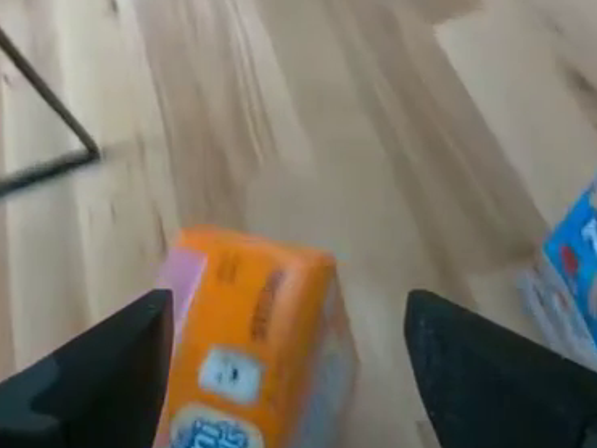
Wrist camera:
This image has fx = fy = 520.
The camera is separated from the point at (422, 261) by 9.8 in.
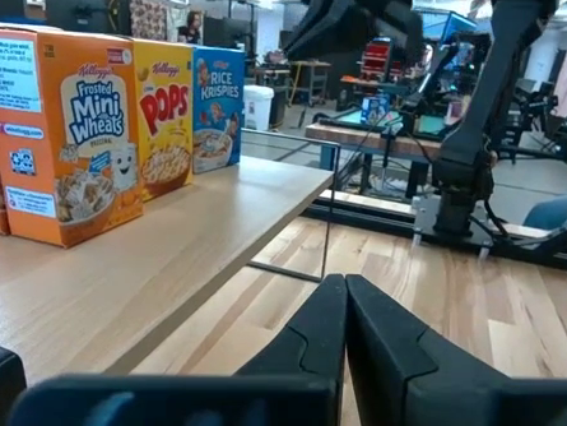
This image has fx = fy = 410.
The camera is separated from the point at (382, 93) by 81.6 in.
